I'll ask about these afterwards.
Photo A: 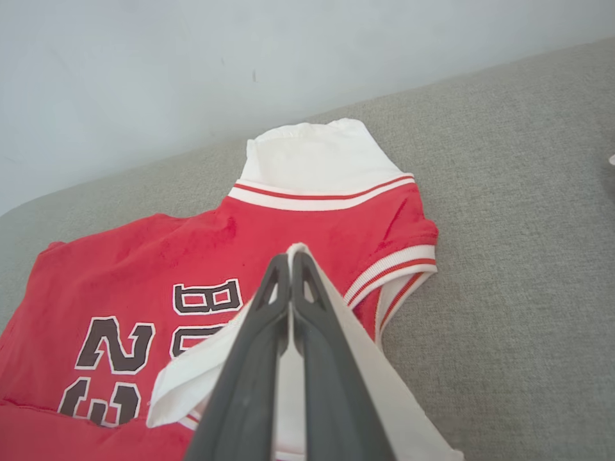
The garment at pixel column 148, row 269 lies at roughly 10.5 inches from the camera.
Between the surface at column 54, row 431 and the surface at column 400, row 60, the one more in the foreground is the surface at column 54, row 431.
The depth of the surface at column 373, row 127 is 12.2 inches.
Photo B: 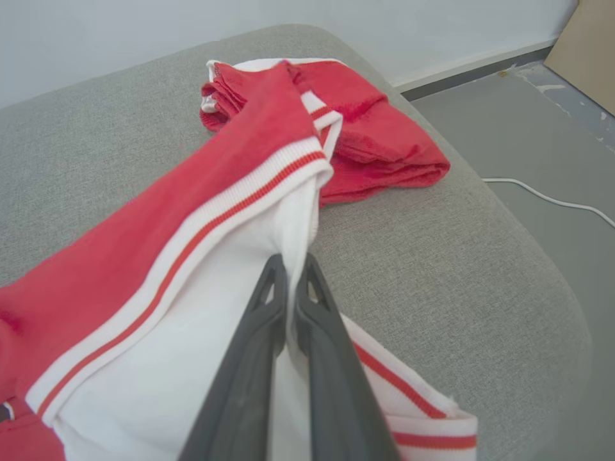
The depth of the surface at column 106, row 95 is 13.0 inches.
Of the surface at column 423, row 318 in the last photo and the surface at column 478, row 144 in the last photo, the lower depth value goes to the surface at column 423, row 318 in the last photo.
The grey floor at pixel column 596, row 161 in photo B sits 28.8 inches from the camera.
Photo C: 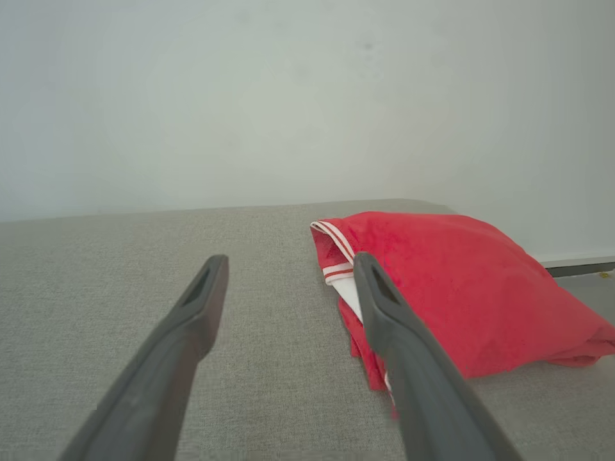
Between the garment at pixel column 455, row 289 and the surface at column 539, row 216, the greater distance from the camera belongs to the surface at column 539, row 216.
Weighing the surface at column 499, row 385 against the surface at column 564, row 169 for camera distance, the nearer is the surface at column 499, row 385.
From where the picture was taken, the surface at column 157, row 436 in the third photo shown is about 2.2 inches away.
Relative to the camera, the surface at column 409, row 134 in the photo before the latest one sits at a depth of 9.8 inches.
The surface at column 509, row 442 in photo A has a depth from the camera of 5.4 inches.
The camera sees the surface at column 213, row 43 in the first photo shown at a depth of 17.5 inches.
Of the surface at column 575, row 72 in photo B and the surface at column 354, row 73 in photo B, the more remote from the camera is the surface at column 575, row 72 in photo B.
